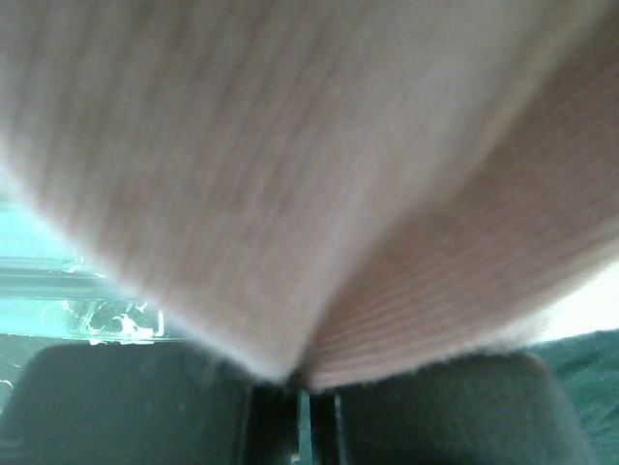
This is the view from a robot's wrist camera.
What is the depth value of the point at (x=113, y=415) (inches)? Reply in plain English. In camera coordinates, the point at (x=113, y=415) has a depth of 1.2 inches.
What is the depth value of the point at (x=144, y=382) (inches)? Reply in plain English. In camera coordinates, the point at (x=144, y=382) has a depth of 1.3 inches.
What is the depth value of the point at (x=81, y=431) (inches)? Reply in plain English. In camera coordinates, the point at (x=81, y=431) has a depth of 1.2 inches.
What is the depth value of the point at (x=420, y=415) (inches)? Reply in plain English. In camera coordinates, the point at (x=420, y=415) has a depth of 1.2 inches.
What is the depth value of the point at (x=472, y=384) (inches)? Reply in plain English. In camera coordinates, the point at (x=472, y=384) has a depth of 1.3 inches.
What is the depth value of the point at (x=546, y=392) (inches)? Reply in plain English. In camera coordinates, the point at (x=546, y=392) has a depth of 1.3 inches.
